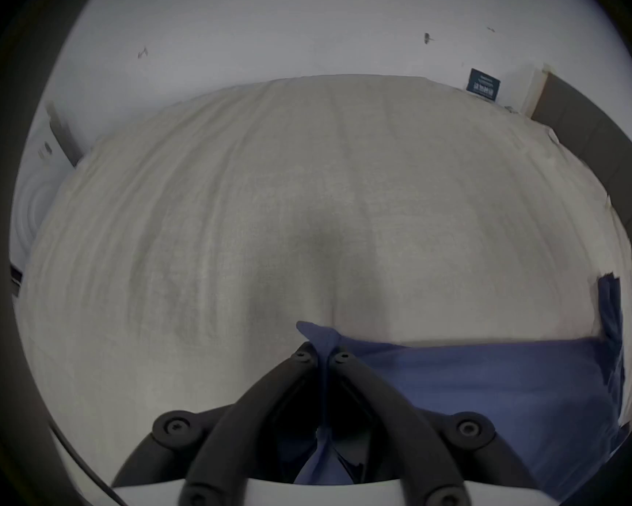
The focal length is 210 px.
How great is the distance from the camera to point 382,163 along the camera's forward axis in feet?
0.642

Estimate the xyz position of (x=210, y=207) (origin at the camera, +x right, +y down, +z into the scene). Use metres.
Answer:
(-0.097, -0.042, 0.172)

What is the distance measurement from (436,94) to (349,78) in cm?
24.0

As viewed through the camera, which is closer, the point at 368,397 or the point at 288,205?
the point at 368,397

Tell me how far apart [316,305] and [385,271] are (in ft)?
0.170

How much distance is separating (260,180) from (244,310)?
123 millimetres

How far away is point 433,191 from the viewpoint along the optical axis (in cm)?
17.5

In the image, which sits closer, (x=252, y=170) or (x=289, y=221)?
(x=289, y=221)

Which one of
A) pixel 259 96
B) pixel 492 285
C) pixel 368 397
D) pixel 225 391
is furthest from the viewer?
pixel 259 96

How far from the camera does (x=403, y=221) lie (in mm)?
156

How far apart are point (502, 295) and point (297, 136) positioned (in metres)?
0.271

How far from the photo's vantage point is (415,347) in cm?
10.8

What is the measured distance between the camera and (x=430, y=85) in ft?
1.437

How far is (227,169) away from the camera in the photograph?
201 millimetres

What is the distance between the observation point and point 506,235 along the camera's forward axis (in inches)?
5.76

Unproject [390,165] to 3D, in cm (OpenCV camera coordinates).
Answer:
(7.7, -9.1, 19.4)

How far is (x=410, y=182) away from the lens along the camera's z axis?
180mm

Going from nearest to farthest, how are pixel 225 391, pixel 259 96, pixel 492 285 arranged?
pixel 225 391
pixel 492 285
pixel 259 96

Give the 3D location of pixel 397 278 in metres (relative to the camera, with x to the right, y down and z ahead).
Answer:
(0.055, 0.017, 0.132)

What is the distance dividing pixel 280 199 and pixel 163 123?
47.5 cm

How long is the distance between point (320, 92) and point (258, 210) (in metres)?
0.341

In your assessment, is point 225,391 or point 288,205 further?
point 288,205

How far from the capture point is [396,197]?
0.170 m
